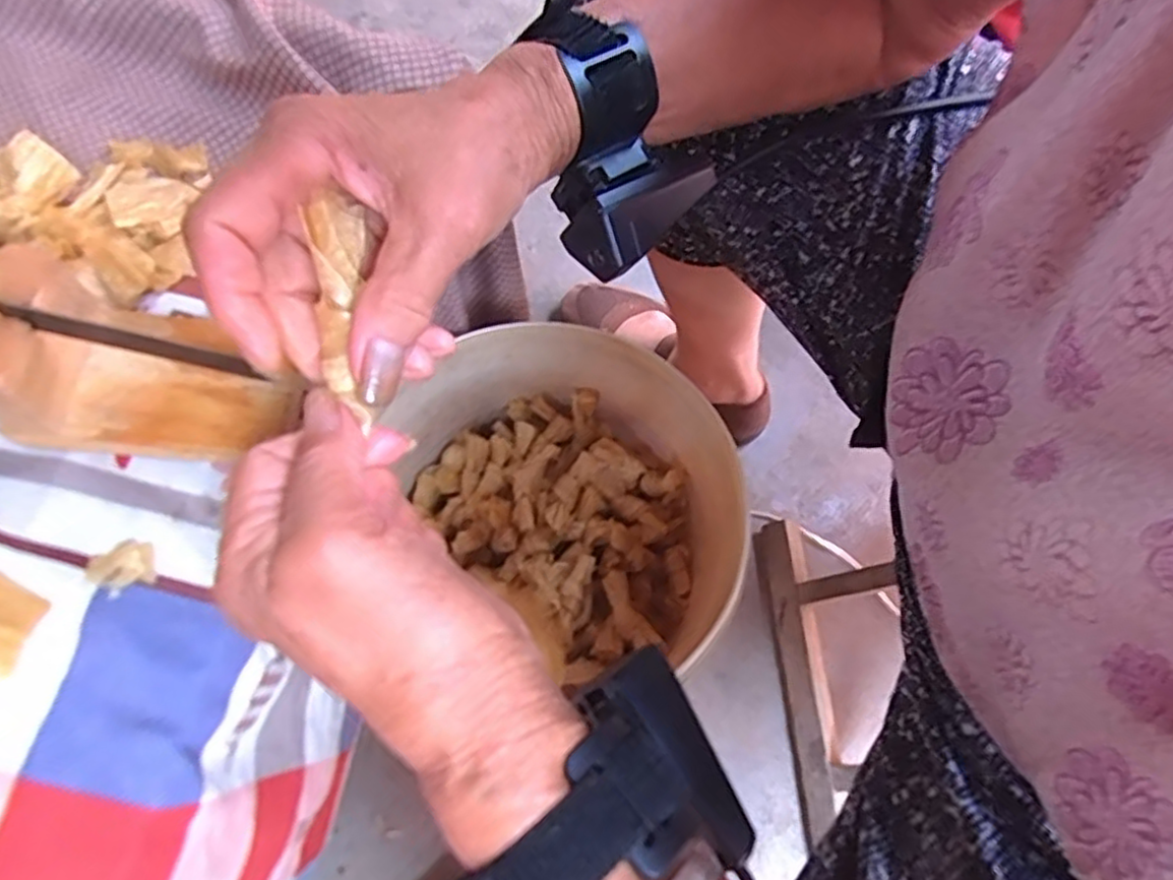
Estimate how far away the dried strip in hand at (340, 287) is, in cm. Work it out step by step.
Opposite edges: (336, 187), (367, 431)
Actual span ≈ 8.0 cm
Span in pixels = sqrt((367 - 336)^2 + (431 - 187)^2) = 246 px
Focal length ≈ 700 px
Distance = focal length * actual span / span in pixels = 700 * 8.0 / 246 = 22.8 cm
